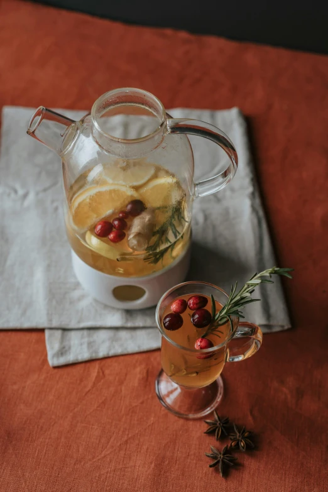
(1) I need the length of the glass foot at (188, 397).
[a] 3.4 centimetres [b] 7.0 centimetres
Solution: [b]
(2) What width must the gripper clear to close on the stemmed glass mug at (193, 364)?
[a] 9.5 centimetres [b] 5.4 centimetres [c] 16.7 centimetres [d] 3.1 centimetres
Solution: [a]
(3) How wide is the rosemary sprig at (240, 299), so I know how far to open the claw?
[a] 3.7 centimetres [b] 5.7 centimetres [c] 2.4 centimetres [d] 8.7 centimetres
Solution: [c]
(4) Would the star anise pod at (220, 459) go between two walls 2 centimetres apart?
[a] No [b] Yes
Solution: [a]
